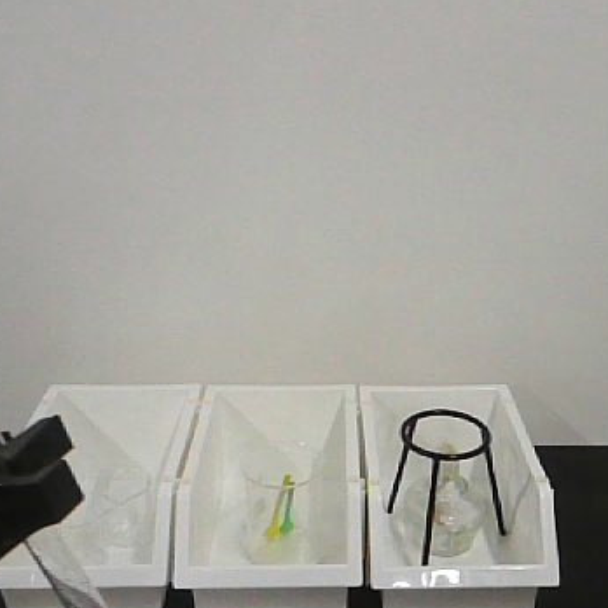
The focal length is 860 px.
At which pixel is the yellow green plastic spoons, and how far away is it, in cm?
(282, 523), 82.2 cm
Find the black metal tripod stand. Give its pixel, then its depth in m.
(407, 428), 0.885 m
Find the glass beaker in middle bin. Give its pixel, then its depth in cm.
(266, 476), 90.5 cm
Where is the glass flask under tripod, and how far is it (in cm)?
(442, 516), 81.4 cm
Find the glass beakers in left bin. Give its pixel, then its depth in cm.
(123, 483), 90.3 cm
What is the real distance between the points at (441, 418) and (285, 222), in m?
0.257
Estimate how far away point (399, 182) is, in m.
0.864
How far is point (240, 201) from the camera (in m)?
0.867
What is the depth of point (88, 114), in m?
0.836
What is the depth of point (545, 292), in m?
0.908
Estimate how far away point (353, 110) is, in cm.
83.3
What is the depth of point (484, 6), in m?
0.796
